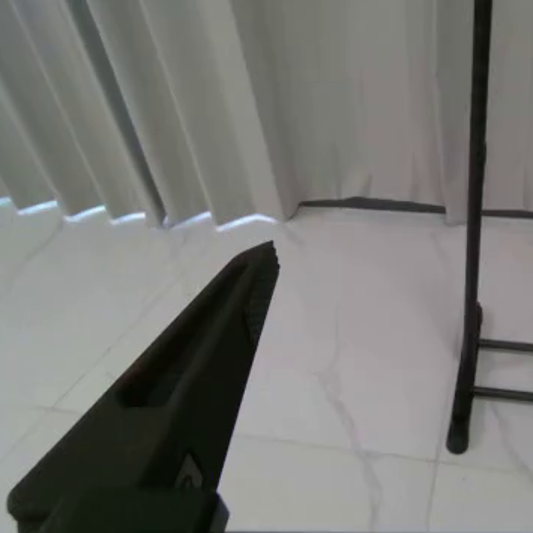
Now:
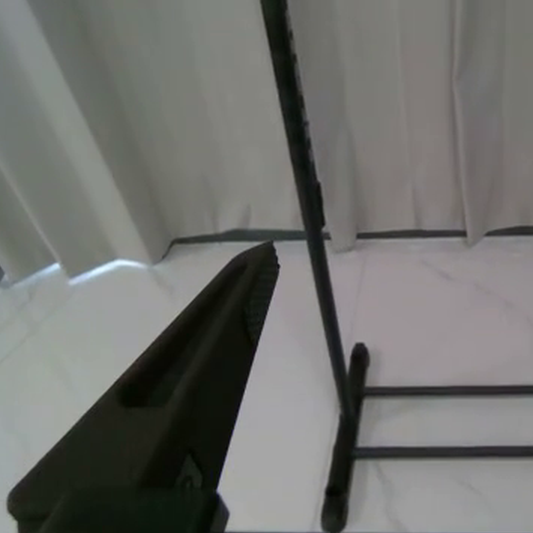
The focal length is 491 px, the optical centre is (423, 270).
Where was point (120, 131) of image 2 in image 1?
[275, 100]
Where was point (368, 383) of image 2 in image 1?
[483, 336]
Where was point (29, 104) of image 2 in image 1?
[208, 72]
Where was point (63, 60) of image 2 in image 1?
[243, 36]
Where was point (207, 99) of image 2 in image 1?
[351, 77]
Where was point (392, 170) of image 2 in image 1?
[508, 153]
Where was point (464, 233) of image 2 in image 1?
out of view
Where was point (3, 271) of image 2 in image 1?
[166, 213]
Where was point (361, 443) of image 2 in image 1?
[478, 383]
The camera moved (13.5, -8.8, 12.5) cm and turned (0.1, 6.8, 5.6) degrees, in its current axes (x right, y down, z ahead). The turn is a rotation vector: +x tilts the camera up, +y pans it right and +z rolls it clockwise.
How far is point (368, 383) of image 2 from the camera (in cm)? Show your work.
Same point in image 1: (483, 336)
Lens distortion: small
With the camera's turn undone = (483, 336) rotated by (-0.1, -6.8, -5.6) degrees = (431, 333)
Parallax in x = 431 - 368 = 63 px
Pixels from centre = 431 - 423 = 8 px
Depth = (focal length × move right - pixels from centre × move ahead) / parallax = (491 × 13.5 - 8 × 12.5) / 63 = (6628.5 - 100) / 63 = 6528.5 / 63 = 103.6 cm
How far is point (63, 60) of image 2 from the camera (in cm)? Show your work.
Same point in image 1: (243, 36)
Lens distortion: small
With the camera's turn undone = (243, 36) rotated by (-0.1, -6.8, -5.6) degrees = (150, 47)
Parallax in x = 150 - 63 = 87 px
Pixels from centre = 150 - 423 = -273 px
Depth = (focal length × move right - pixels from centre × move ahead) / parallax = (491 × 13.5 - (-273) × 12.5) / 87 = (6628.5 - (-3412.5)) / 87 = 10041 / 87 = 115.4 cm
